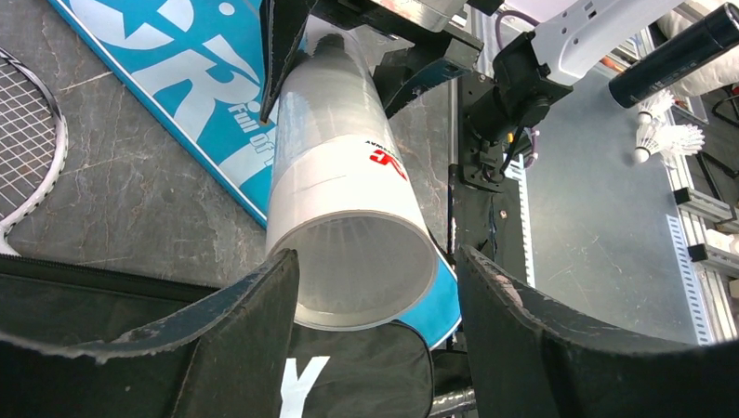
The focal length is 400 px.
Operator: please estimate depth for point column 494, row 376
Answer in millimetres. Roughly is fine.
Robot: Estimated at 98mm.
Operator: Point column 27, row 123 or point column 280, row 261: which one is farther away from the camera?
Robot: The more distant is point column 27, row 123.
Operator: Checking: how far is point column 280, row 261 from point column 27, row 123, in millimetres? Roughly is fine.
Robot: approx 332mm
Operator: What's the depth to point column 119, row 260, in millimetres? Roughly is fine.
Robot: About 333mm.
Operator: How far is point column 494, row 376 located from point column 454, row 69, in millimetres? Roughly is fine.
Robot: About 177mm, straight-line.
Operator: Work out how far point column 706, row 265 is from the camera's viewpoint. Answer in millimetres. Roughly is fine.
Robot: Depth: 698mm.
Operator: How far is point column 454, row 69 from me, looking through this camera, in millimetres? Roughly is fine.
Robot: I'd say 227mm.
